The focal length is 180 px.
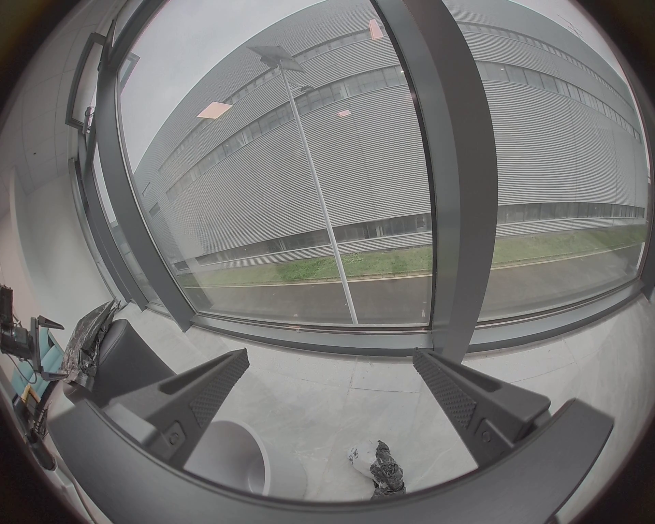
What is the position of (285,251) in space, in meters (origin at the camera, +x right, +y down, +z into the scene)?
(-0.131, -0.035, 0.549)

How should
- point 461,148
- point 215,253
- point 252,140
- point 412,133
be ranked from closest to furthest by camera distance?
point 461,148
point 412,133
point 252,140
point 215,253

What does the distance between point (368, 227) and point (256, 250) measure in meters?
0.38

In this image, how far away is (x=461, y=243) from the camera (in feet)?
0.77

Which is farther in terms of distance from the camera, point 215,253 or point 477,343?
point 215,253

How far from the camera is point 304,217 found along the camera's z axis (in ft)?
1.55

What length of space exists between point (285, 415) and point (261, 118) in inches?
33.71

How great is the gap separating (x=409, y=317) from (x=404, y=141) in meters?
0.50

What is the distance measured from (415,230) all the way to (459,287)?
6.96 inches

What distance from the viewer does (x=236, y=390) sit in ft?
1.76

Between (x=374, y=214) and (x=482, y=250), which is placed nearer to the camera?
(x=482, y=250)

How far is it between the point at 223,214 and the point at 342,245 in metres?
0.43

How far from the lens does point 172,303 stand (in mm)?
904

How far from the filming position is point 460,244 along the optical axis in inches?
9.38

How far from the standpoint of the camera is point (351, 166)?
0.37 meters

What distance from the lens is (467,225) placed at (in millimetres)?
217

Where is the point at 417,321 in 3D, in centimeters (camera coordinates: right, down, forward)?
(29.7, 19.3, 52.5)

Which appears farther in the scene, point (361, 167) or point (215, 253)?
point (215, 253)

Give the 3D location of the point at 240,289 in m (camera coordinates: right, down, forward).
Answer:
(-0.381, 0.120, 0.725)

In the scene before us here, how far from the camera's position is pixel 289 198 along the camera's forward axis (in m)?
0.46

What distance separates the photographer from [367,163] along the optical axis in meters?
0.36

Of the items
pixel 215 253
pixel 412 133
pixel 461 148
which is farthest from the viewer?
pixel 215 253

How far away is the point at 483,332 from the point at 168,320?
6.425ft
